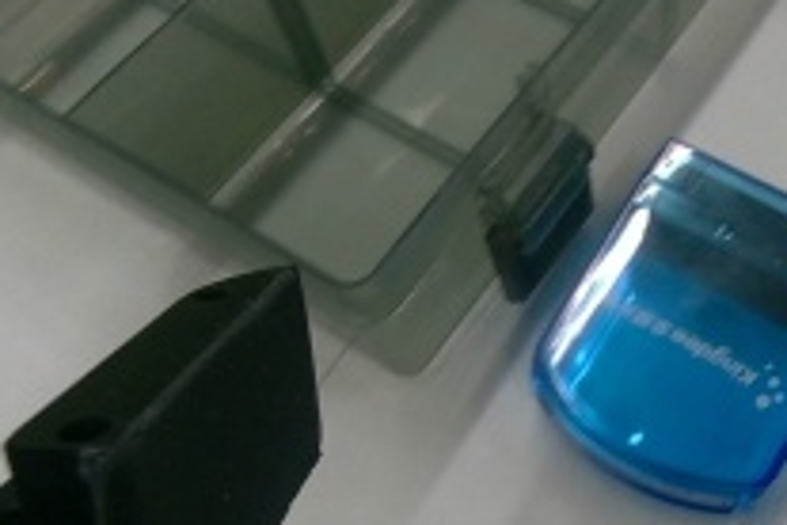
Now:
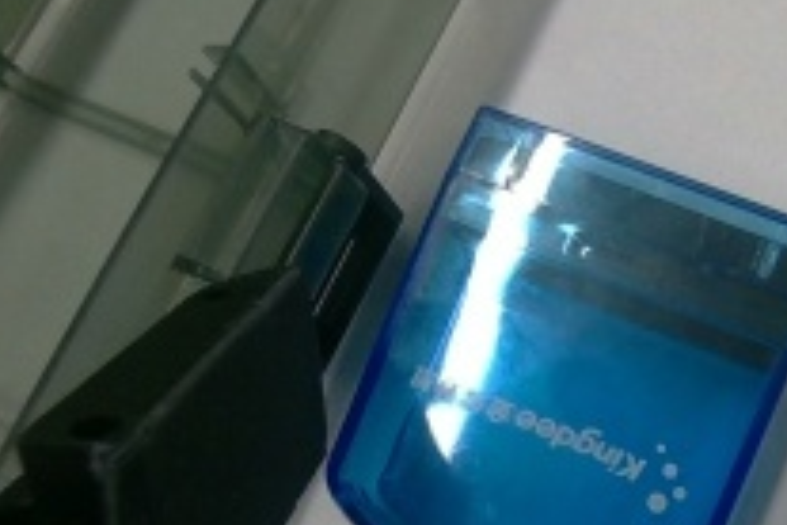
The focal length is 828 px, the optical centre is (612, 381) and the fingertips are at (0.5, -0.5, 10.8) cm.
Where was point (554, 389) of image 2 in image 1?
[701, 319]
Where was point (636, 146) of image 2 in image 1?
[770, 180]
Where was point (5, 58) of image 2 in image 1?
[325, 70]
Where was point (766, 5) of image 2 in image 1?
out of view
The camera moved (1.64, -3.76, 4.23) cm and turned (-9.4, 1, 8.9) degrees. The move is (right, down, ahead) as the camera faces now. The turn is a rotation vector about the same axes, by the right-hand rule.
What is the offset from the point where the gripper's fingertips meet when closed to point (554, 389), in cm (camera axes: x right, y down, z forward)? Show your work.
Same point in image 1: (701, 319)
Lens distortion: small
Corrected for the turn = (701, 319) rotated by (9.4, -1, -8.9) degrees = (667, 168)
Parallax in y = 168 − 389 = -221 px
Pixels from centre = 168 − 381 = -213 px
Depth = (focal length × move down − pixels from centre × move ahead) / parallax = (828 × (-3.76) − (-213) × 4.23) / (-221) = (-3113.28 − (-900.99)) / (-221) = -2212.29 / (-221) = 10.0 cm
Right of the camera = (x − centre x) × depth / focal length = (554 − 612) × 10.0 / 828 = -0.7 cm
Down from the camera = (y − centre y) × depth / focal length = (389 − 381) × 10.0 / 828 = 0.1 cm
From the fingertips = (right, down, depth) − fingertips = (-0.7, 0.1, 10.0) − (0.5, -0.5, 10.8) = (-1.2, 0.6, -0.8) cm
Would closing now pinch that exact spot? yes
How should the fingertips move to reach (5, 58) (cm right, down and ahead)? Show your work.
Same point in image 1: (325, 70)
Lens distortion: small
Corrected for the turn = (325, 70) rotated by (9.4, -1, -8.9) degrees = (227, -44)
Parallax in x = 227 − 5 = 222 px
Pixels from centre = 227 − 612 = -385 px
Depth = (focal length × move right − pixels from centre × move ahead) / parallax = (828 × 1.64 − (-385) × 4.23) / 222 = (1357.92 − (-1628.55)) / 222 = 2986.47 / 222 = 13.5 cm
Right of the camera = (x − centre x) × depth / focal length = (5 − 612) × 13.5 / 828 = -9.9 cm
Down from the camera = (y − centre y) × depth / focal length = (58 − 381) × 13.5 / 828 = -5.3 cm
From the fingertips = (right, down, depth) − fingertips = (-9.9, -5.3, 13.5) − (0.5, -0.5, 10.8) = (-10.4, -4.8, 2.7) cm
Would closing now pinch that exact spot? no
